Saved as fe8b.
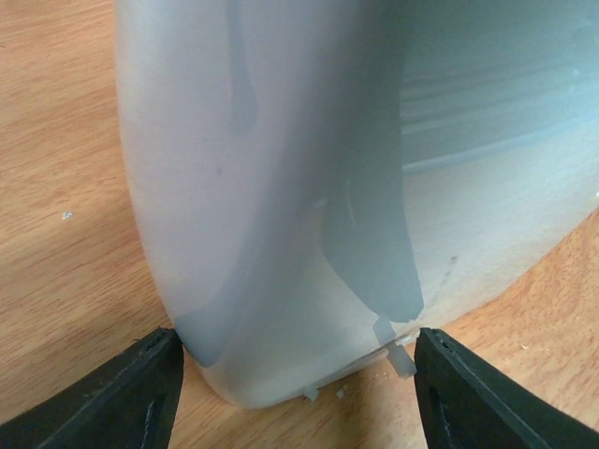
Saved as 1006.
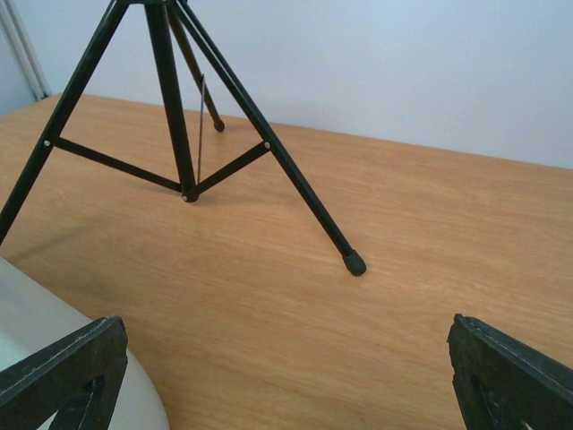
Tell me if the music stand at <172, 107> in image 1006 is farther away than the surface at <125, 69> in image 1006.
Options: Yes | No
No
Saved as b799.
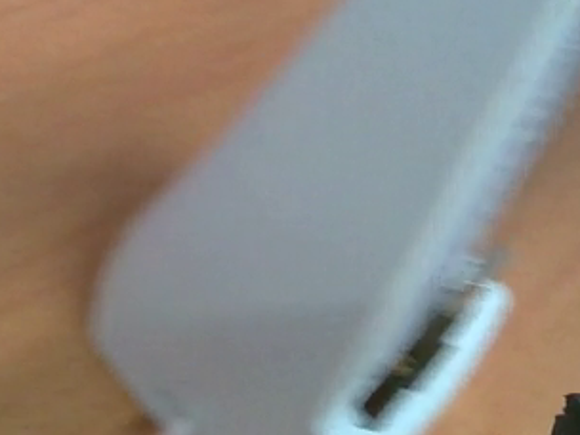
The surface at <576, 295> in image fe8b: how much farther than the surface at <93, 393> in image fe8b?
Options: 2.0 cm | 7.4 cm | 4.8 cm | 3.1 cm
7.4 cm
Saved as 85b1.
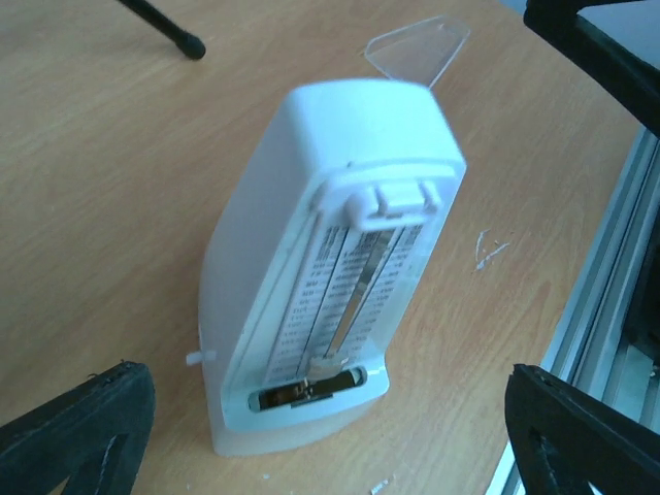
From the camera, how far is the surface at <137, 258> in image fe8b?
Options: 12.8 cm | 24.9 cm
12.8 cm
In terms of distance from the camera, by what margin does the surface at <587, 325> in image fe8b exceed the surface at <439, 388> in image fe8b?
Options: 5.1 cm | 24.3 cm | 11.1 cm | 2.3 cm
5.1 cm
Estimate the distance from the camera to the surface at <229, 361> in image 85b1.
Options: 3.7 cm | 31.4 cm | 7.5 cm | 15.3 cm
15.3 cm
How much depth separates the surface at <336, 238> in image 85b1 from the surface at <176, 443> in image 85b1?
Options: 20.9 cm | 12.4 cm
12.4 cm
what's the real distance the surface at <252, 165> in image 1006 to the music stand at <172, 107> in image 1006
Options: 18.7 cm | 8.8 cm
18.7 cm
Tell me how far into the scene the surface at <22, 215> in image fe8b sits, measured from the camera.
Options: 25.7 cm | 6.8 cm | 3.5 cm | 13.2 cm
13.2 cm
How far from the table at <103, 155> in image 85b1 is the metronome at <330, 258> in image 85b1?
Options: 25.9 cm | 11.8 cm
25.9 cm
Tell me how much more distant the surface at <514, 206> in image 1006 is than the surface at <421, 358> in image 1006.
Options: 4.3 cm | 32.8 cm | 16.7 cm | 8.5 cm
16.7 cm
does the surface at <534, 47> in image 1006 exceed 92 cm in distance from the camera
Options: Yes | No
No
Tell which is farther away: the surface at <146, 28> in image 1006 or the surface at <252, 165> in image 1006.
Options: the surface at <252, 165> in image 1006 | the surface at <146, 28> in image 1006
the surface at <146, 28> in image 1006
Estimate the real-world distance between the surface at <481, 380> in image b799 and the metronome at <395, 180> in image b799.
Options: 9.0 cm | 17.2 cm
17.2 cm
